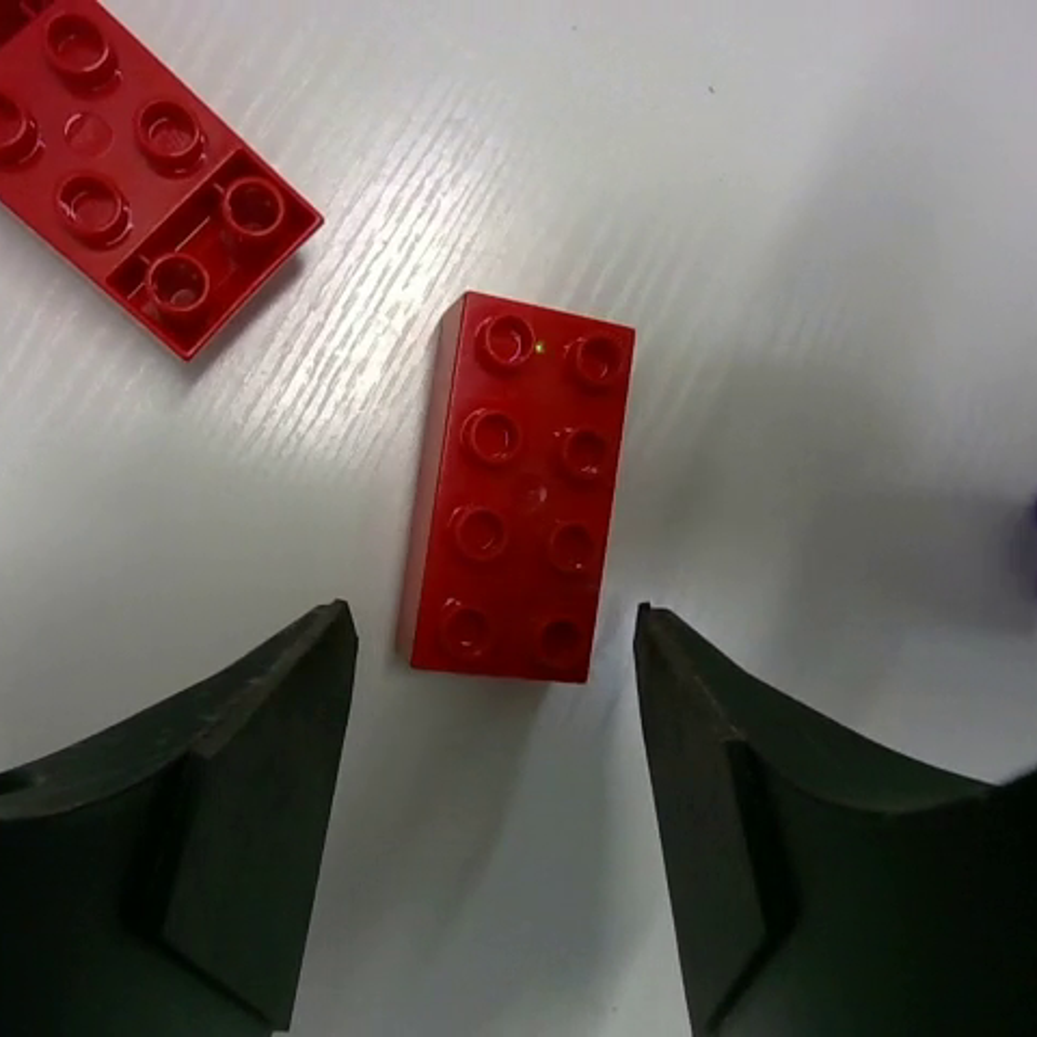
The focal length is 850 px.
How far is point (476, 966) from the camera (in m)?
0.158
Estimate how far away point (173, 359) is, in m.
0.140
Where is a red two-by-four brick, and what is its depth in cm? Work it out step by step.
Position in the image: (528, 400)
Opposite edges: (490, 675), (540, 309)
Span in pixels = sqrt((540 - 490)^2 + (675 - 309)^2) = 369 px
Physical span ≈ 6.1 cm
Depth = focal length * physical span / span in pixels = 850 * 6.1 / 369 = 14.1 cm
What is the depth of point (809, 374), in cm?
17.7
